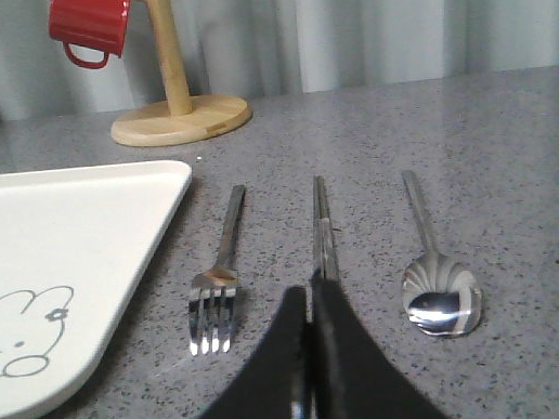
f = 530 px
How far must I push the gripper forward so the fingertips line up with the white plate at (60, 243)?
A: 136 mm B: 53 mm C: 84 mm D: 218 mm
D
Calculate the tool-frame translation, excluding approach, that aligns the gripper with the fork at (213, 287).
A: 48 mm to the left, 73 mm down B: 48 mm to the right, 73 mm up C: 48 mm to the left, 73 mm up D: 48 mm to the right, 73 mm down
A
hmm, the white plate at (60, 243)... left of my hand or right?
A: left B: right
A
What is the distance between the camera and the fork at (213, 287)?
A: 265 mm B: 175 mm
A
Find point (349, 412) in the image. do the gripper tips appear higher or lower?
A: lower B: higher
B
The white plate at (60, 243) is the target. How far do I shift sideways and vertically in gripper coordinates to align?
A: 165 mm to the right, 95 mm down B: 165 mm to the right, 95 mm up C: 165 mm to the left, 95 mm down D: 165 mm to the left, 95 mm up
C
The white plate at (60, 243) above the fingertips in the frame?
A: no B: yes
B
